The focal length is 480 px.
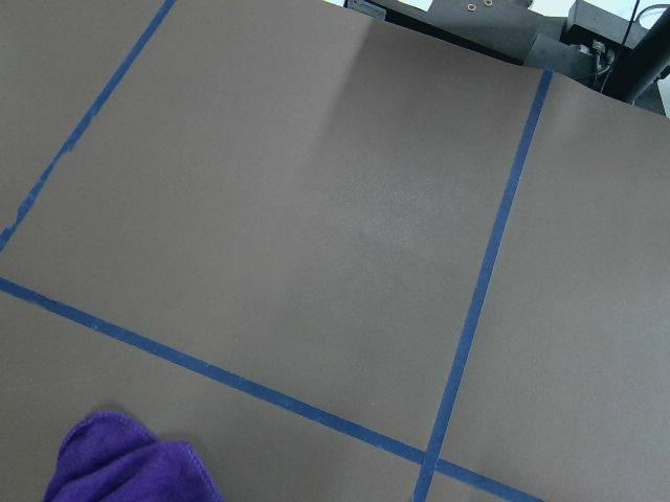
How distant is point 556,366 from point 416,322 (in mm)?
122

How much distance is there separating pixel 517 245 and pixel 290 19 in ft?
1.09

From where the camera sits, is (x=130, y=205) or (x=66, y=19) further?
(x=66, y=19)

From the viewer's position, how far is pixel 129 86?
47.8 centimetres

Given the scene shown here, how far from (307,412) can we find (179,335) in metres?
0.12

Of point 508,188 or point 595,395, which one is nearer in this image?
point 595,395

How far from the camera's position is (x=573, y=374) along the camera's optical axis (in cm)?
40.2

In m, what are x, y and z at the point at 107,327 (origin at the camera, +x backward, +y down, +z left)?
(-0.396, 0.064, 0.187)

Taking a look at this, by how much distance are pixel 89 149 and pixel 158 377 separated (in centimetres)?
22.5

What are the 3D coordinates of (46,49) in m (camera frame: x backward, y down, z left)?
(-0.489, -0.203, 0.294)

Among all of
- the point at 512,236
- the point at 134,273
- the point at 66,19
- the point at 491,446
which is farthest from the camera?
the point at 66,19

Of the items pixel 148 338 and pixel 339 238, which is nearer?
pixel 148 338

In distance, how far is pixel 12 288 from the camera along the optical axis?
40.3 centimetres

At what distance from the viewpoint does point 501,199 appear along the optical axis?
0.46 m

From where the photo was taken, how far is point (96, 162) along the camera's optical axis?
448mm

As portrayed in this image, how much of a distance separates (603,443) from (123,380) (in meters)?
0.39

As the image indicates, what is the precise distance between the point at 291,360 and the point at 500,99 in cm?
33.4

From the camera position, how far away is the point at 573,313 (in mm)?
421

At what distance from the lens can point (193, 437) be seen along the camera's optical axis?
0.37 meters

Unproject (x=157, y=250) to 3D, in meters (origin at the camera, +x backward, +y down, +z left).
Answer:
(-0.421, 0.001, 0.155)

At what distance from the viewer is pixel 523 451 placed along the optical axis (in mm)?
379

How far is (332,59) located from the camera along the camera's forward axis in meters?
0.50

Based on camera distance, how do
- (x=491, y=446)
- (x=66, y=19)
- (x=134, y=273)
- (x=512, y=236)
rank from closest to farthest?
1. (x=491, y=446)
2. (x=134, y=273)
3. (x=512, y=236)
4. (x=66, y=19)
